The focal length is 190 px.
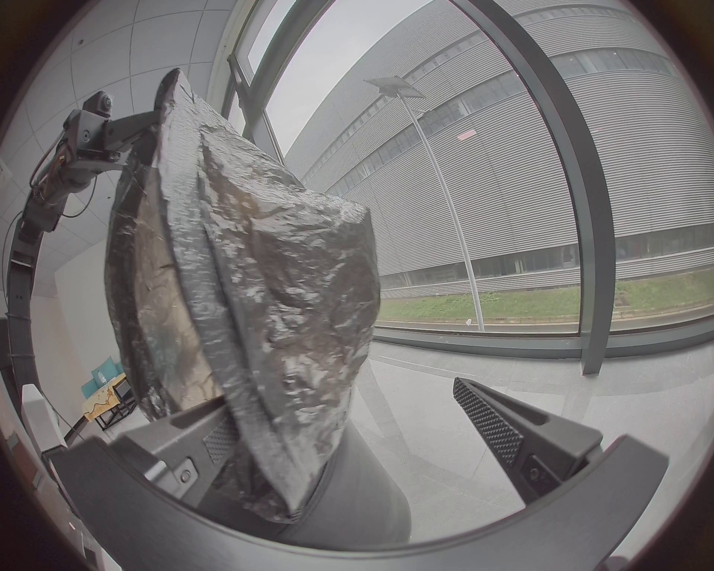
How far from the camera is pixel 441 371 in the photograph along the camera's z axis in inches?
29.06

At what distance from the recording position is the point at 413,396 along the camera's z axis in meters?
0.675

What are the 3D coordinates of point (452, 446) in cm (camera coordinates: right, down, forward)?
(27.7, 46.5, 42.4)

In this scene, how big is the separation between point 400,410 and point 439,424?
0.532 feet

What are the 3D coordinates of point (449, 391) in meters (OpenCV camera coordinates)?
(0.342, 0.391, 0.623)

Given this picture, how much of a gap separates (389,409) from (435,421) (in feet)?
0.612

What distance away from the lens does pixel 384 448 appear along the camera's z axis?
50.7cm

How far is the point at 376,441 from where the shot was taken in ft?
1.771

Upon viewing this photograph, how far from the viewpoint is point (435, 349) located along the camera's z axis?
0.865 metres

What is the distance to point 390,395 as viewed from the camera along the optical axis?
72.7 centimetres

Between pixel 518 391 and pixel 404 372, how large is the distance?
47.8cm

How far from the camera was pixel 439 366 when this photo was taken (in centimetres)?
77.1

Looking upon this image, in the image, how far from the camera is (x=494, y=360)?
2.131 ft

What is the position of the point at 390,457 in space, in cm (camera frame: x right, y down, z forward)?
(10.2, 52.6, 46.8)

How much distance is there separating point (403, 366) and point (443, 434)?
0.400m

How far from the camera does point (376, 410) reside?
0.674 m
